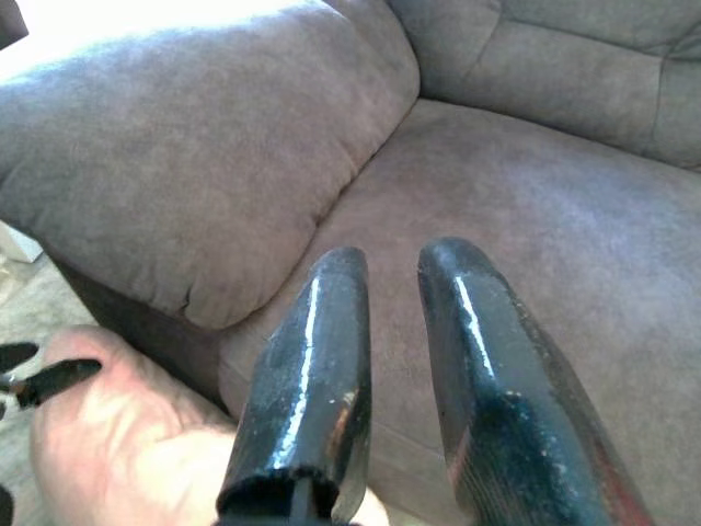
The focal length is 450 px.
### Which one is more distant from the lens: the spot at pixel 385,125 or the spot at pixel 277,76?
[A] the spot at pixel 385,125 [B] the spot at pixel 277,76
[A]

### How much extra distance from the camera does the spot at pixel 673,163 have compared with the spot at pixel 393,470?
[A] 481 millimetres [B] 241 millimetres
[B]

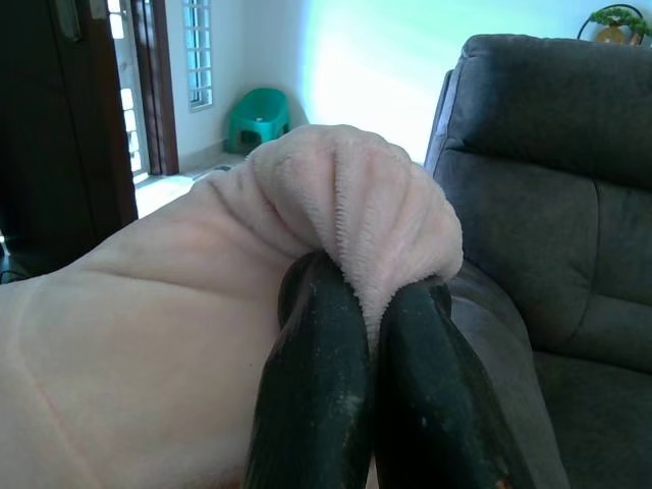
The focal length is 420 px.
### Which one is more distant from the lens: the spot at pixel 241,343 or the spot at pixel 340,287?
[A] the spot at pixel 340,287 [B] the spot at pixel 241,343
[B]

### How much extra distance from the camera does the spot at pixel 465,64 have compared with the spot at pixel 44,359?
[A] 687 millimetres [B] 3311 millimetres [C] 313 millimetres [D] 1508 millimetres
[A]

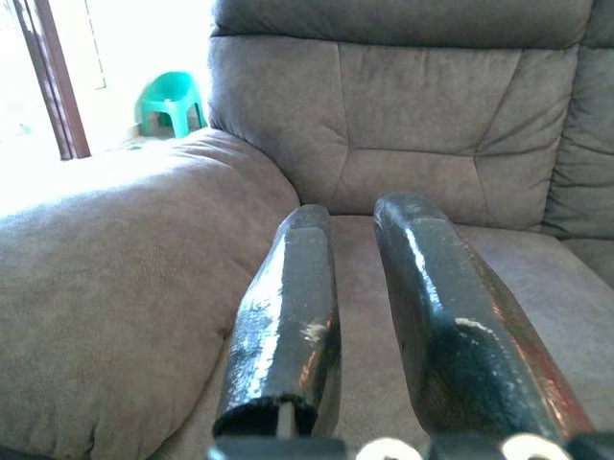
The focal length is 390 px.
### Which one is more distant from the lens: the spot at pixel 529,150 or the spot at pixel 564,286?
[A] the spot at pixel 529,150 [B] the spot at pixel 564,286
[A]

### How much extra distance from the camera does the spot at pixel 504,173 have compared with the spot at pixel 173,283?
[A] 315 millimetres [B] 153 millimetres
[A]

